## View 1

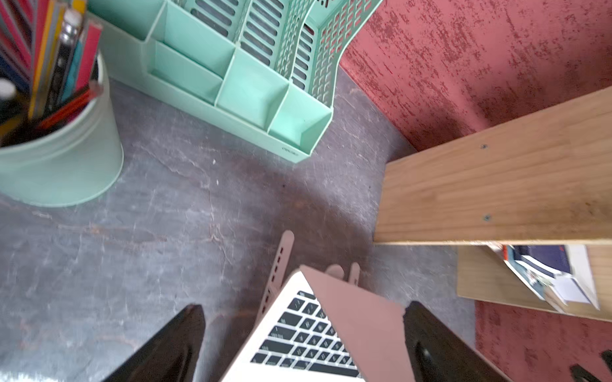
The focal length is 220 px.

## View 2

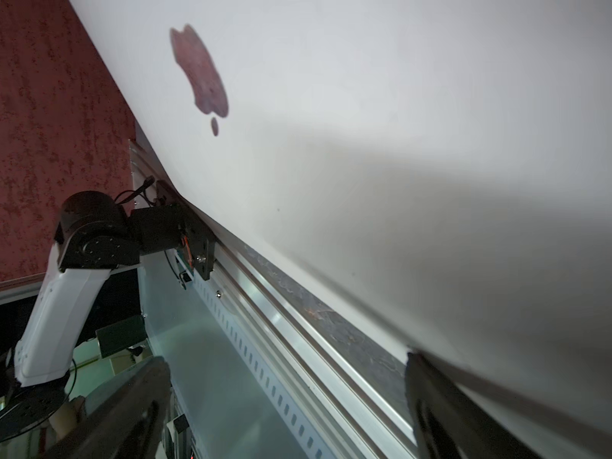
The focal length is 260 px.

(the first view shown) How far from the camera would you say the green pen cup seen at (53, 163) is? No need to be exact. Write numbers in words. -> one hundred thirty-seven millimetres
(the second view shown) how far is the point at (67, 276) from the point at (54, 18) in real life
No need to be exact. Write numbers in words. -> four hundred thirty-three millimetres
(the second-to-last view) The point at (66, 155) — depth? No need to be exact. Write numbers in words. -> one hundred thirty-nine millimetres
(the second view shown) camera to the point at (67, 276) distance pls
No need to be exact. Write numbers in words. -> two hundred seventy millimetres
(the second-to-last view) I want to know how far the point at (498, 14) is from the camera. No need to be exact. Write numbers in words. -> three hundred ninety-five millimetres
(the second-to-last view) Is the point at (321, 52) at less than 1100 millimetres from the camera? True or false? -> true
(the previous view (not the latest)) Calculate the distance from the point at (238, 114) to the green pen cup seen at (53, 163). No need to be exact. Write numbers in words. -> two hundred twenty-two millimetres
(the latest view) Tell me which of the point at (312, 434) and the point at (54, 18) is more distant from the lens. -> the point at (54, 18)
